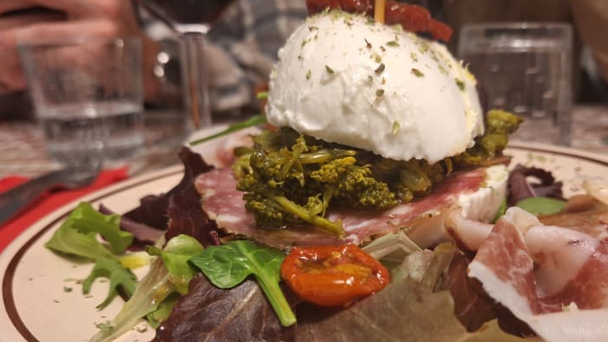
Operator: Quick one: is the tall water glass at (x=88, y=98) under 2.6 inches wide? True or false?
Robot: false
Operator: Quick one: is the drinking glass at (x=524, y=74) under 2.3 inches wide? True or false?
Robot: false
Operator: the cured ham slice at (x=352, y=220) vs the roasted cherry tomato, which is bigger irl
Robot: cured ham slice
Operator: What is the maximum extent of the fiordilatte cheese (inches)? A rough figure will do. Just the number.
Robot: 3
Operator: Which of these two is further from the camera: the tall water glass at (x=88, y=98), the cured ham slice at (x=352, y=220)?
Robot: tall water glass
